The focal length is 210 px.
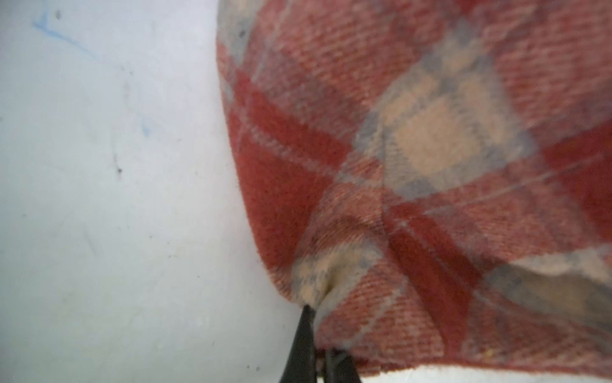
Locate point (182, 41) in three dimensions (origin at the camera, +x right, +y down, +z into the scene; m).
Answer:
(-0.054, -0.058, 0.088)

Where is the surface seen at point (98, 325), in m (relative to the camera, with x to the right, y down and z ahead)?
(-0.084, 0.049, 0.084)

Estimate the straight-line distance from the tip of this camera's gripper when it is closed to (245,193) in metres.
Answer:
0.058

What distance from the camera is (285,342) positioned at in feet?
0.314

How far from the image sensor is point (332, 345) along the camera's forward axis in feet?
0.230

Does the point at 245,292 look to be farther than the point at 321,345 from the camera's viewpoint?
Yes

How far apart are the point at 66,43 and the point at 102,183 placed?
0.169 feet

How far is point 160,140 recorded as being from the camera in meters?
0.087

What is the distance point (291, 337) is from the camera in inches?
3.79

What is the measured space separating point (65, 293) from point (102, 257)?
0.057ft

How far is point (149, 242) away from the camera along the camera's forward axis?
86mm

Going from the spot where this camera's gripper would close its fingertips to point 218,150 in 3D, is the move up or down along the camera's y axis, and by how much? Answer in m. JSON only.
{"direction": "up", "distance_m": 0.067}

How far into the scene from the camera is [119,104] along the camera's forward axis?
0.085 m

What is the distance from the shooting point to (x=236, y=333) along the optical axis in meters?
0.092

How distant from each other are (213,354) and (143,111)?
0.322ft

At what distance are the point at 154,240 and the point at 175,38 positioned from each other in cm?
7.8

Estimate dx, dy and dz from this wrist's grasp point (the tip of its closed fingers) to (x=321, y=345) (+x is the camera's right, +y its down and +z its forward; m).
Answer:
(0.003, -0.002, -0.023)

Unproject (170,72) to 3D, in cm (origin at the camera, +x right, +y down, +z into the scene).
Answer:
(-5.9, -4.6, 8.8)

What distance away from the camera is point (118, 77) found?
0.279 ft

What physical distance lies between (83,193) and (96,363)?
6.2cm

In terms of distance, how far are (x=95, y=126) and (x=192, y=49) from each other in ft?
0.155

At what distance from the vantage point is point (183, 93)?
0.088m
